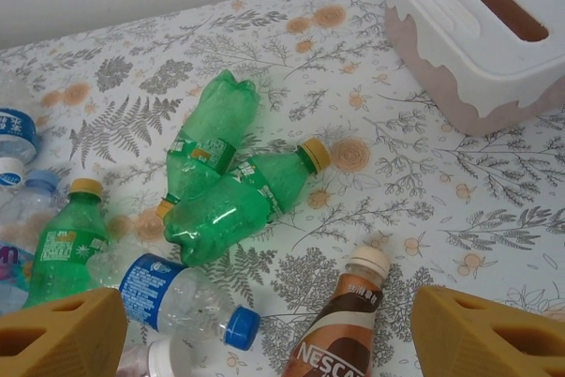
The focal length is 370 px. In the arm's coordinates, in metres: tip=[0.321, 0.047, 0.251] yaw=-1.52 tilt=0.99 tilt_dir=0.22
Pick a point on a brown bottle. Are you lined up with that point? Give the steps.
Brown bottle: pixel (331, 359)
Where the gripper would land if lowered vertically: (333, 349)
Gap right in the image ≈ -0.002 m
Gap up in the image ≈ -0.006 m
Image right, in the arm's axes = (cos(yaw), sin(yaw)) = (cos(-1.52), sin(-1.52)) = (0.051, -0.999)
Image up, in the arm's axes = (-sin(yaw), cos(yaw)) = (0.999, 0.051)
Move = gap right × image right + gap up × image up = -0.002 × (0.051, -0.999) + (-0.006) × (0.999, 0.051) = (-0.006, 0.002) m
Goal = tip + move = (0.321, 0.047) + (-0.006, 0.002) = (0.315, 0.049) m
Distance to move = √((-0.006)² + 0.002²) = 0.006 m
Lined up (within 0.02 m)? 0.006 < 0.02, so yes
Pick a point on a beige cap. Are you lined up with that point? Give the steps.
Beige cap: pixel (368, 256)
Where the gripper would land if lowered vertically: (333, 349)
Gap right in the image ≈ 0.030 m
Gap up in the image ≈ 0.068 m
Image right, in the arm's axes = (cos(yaw), sin(yaw)) = (cos(-1.52), sin(-1.52)) = (0.051, -0.999)
Image up, in the arm's axes = (-sin(yaw), cos(yaw)) = (0.999, 0.051)
Move = gap right × image right + gap up × image up = 0.030 × (0.051, -0.999) + 0.068 × (0.999, 0.051) = (0.069, -0.027) m
Goal = tip + move = (0.321, 0.047) + (0.069, -0.027) = (0.390, 0.020) m
Distance to move = √(0.069² + (-0.027)²) = 0.074 m
Lined up (within 0.02 m)? 0.074 ≥ 0.02, so no
